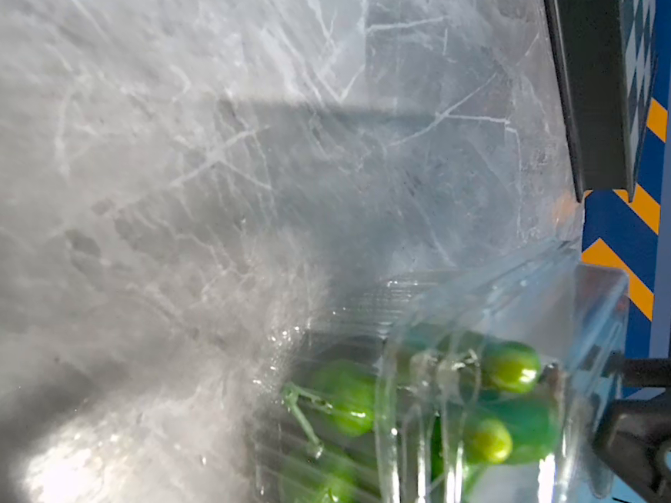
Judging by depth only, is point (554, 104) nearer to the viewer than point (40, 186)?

no

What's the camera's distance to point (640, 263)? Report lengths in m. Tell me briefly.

Around 0.553 metres.

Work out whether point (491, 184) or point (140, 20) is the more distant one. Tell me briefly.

Point (491, 184) lies farther out.

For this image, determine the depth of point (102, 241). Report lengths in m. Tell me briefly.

Depth: 0.102 metres.

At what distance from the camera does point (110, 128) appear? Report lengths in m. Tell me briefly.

Maybe 0.102 metres.

